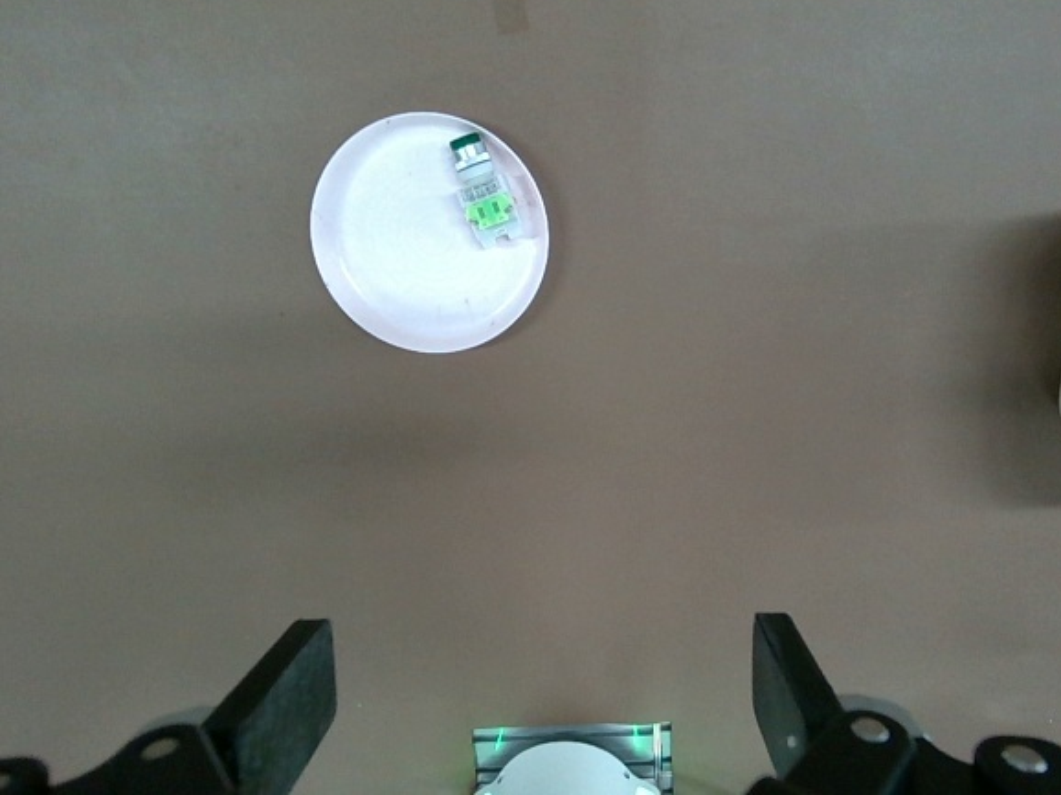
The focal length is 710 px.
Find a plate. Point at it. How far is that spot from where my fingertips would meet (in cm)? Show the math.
Where the fingertips would meet: pixel (548, 631), depth ≈ 16.4 cm
Plate: pixel (401, 261), depth ≈ 56.9 cm
Ahead = object depth - fingertip depth = 56.9 - 16.4 = 40.5 cm
Right of the fingertips ≈ -14.3 cm
Down from the fingertips ≈ -14.3 cm
Distance = √(ahead² + right² + down²) = √(40.5² + (-14.3)² + (-14.3)²) = 45.3 cm
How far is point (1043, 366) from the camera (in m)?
0.59
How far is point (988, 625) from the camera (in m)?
0.66
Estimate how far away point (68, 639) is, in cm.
67.0
